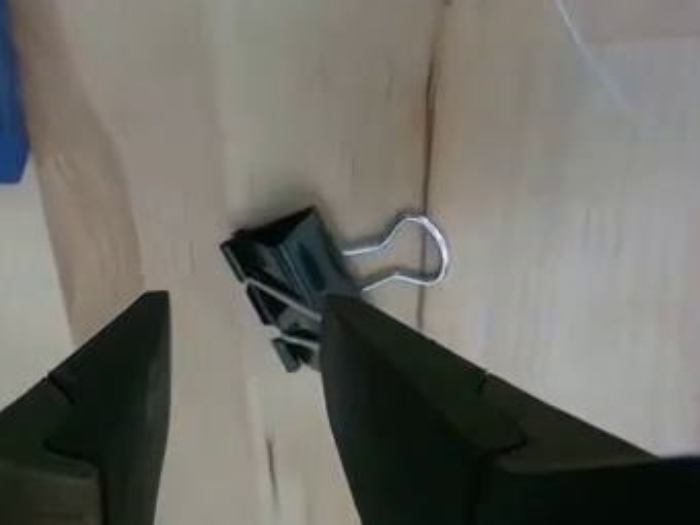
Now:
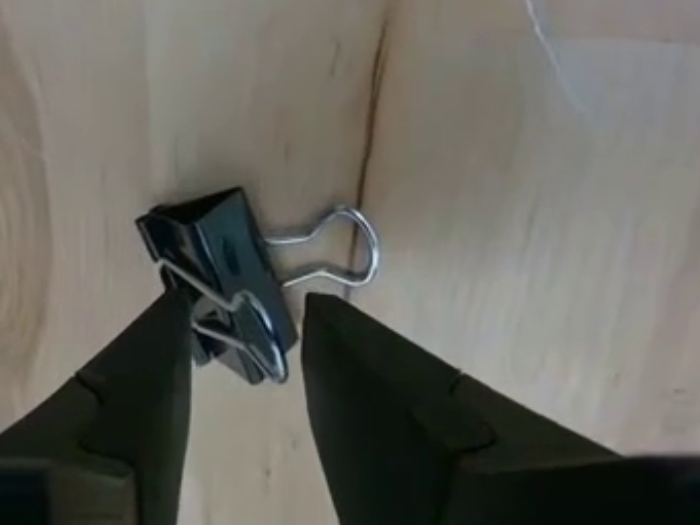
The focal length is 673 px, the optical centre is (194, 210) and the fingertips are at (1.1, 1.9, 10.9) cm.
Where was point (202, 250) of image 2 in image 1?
[286, 266]
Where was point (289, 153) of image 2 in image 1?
[356, 172]
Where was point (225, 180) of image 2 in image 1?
[299, 202]
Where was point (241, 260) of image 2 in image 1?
[323, 272]
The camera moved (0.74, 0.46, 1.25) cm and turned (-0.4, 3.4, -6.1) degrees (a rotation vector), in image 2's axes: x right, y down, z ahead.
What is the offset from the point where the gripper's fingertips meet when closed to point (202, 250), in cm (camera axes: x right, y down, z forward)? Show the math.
Match in image 1: (286, 266)
Lens distortion: small
With the camera's turn undone = (286, 266) rotated by (0.4, -3.4, 6.1) degrees = (239, 268)
Parallax in x = 239 − 202 = 37 px
Pixels from centre = 239 − 194 = 45 px
Depth = (focal length × move right − pixels from centre × move ahead) / parallax = (673 × 0.74 − 45 × 1.25) / 37 = (498.02 − 56.25) / 37 = 441.77 / 37 = 11.9 cm
Right of the camera = (x − centre x) × depth / focal length = (202 − 194) × 11.9 / 673 = 0.1 cm
Down from the camera = (y − centre y) × depth / focal length = (250 − 210) × 11.9 / 673 = 0.7 cm
From the fingertips = (right, down, depth) − fingertips = (0.1, 0.7, 11.9) − (1.1, 1.9, 10.9) = (-1.0, -1.2, 1.0) cm
Between the fingers? maybe
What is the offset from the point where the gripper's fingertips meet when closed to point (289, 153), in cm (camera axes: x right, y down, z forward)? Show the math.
Match in image 1: (356, 172)
Lens distortion: small
With the camera's turn undone = (356, 172) rotated by (0.4, -3.4, 6.1) degrees = (318, 183)
Parallax in y = 183 − 153 = 30 px
Pixels from centre = 183 − 210 = -27 px
Depth = (focal length × move down − pixels from centre × move ahead) / parallax = (673 × 0.46 − (-27) × 1.25) / 30 = (309.58 − (-33.75)) / 30 = 343.33 / 30 = 11.4 cm
Right of the camera = (x − centre x) × depth / focal length = (289 − 194) × 11.4 / 673 = 1.6 cm
Down from the camera = (y − centre y) × depth / focal length = (153 − 210) × 11.4 / 673 = -1.0 cm
From the fingertips = (right, down, depth) − fingertips = (1.6, -1.0, 11.4) − (1.1, 1.9, 10.9) = (0.5, -2.9, 0.5) cm
Between the fingers? no
